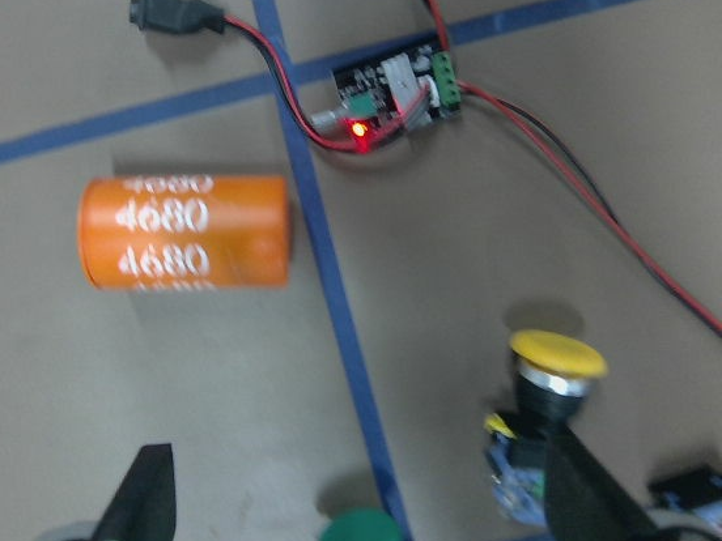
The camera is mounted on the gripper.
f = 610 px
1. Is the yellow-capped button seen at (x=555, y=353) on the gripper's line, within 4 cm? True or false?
false
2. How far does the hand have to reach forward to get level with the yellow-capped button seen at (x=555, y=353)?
about 9.6 cm
